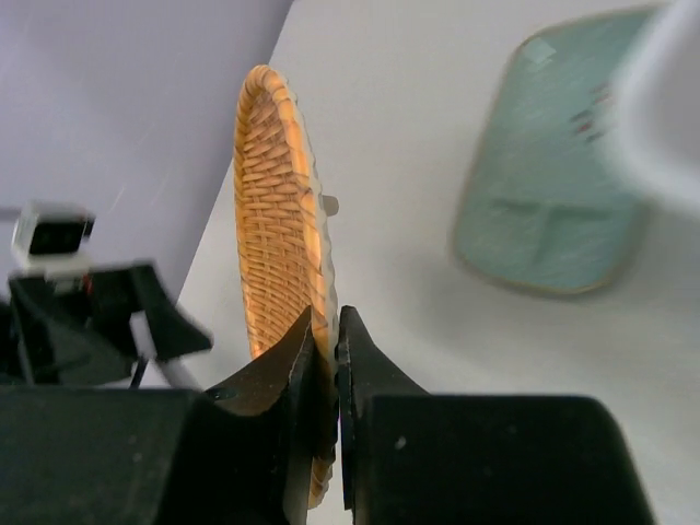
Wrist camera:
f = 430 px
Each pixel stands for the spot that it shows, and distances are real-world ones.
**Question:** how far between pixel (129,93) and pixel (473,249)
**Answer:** Around 60.8cm, point to point.

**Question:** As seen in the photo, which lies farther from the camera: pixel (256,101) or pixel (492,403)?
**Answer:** Pixel (256,101) is the farther one.

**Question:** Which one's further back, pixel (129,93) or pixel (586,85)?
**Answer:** Pixel (129,93) is further away.

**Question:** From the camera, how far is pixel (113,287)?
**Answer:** I'd estimate 38.9cm.

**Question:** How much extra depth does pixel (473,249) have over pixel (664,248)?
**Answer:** Pixel (473,249) sits 8.2cm further back.

